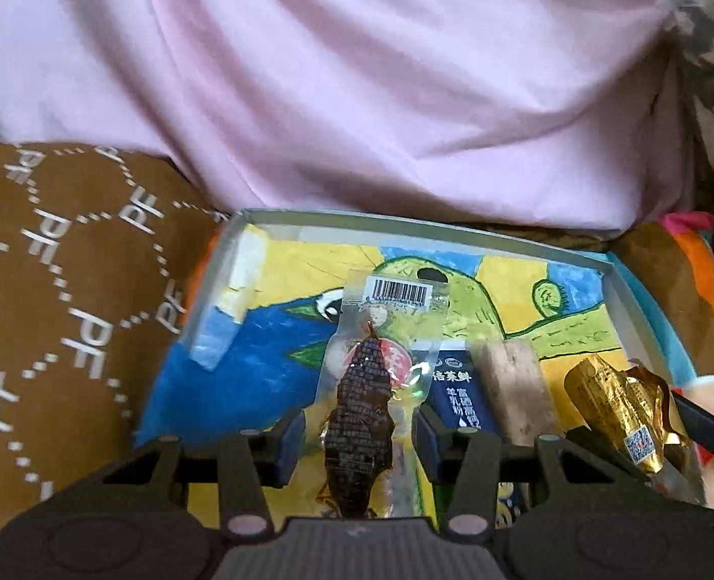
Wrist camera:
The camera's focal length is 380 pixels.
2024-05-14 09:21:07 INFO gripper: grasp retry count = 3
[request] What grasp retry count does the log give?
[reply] 3 retries
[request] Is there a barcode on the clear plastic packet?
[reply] Yes, there is a barcode near its top.
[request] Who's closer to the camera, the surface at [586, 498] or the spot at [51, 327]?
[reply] The surface at [586, 498]
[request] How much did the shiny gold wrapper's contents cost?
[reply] Can't tell from the photo.
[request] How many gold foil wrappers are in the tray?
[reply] There is one gold foil wrapper.
